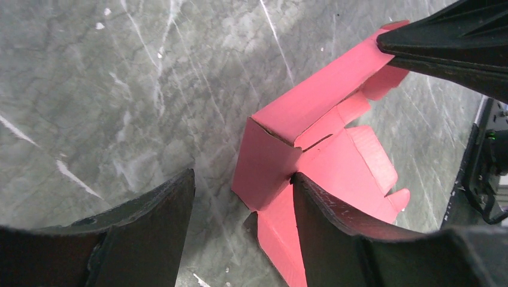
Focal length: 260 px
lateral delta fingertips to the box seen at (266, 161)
Approximately 0.5 inches right.
